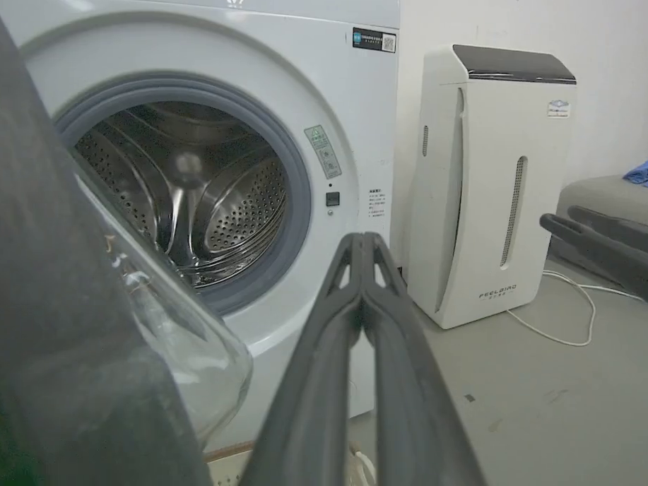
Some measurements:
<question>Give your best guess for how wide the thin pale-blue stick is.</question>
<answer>I can't tell, because I don't see any thin pale-blue stick.</answer>
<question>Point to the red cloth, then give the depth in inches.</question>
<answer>There isn't a red cloth in this view.</answer>
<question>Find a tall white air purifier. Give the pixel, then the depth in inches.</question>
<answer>(485, 190), 33.7 inches</answer>
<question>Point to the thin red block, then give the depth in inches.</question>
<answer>I can't see the thin red block here.</answer>
